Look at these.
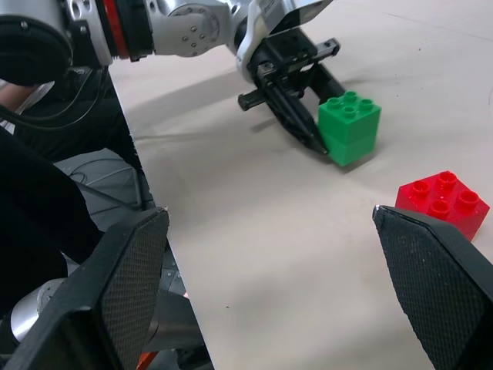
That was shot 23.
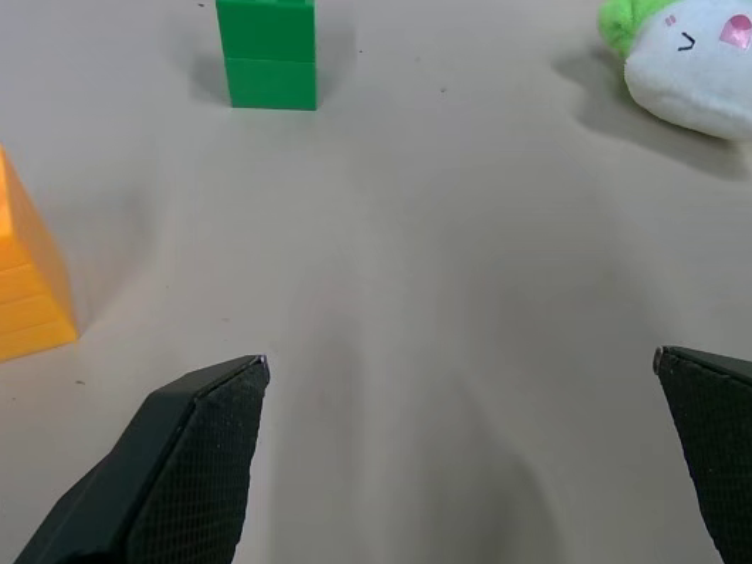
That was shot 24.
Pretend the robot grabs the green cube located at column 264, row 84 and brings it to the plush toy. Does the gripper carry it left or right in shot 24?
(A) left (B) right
B
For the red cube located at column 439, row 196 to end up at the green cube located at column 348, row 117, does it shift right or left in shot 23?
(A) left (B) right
A
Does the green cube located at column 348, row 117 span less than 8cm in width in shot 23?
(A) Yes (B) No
A
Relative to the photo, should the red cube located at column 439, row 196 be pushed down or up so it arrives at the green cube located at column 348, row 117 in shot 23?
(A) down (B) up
B
